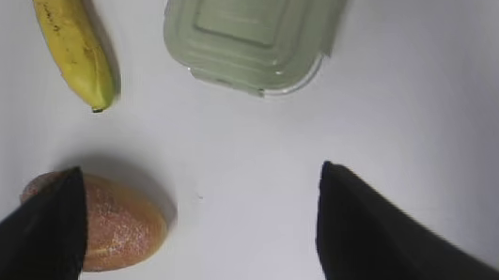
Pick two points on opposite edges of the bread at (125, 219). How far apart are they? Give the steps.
Real span: about 5.3 cm
Edges: (125, 267), (126, 187)
Span in the image = sqrt((126 - 125)^2 + (267 - 187)^2) = 80 px
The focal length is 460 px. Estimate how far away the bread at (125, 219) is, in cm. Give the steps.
Distance from the camera = focal length * real span / span in the image = 460 * 5.3 / 80 = 30.5 cm
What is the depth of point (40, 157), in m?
0.40
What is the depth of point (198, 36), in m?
0.30
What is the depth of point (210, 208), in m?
0.34
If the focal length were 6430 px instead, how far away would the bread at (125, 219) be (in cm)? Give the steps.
Distance from the camera = focal length * real span / span in the image = 6430 * 5.3 / 80 = 426.0 cm
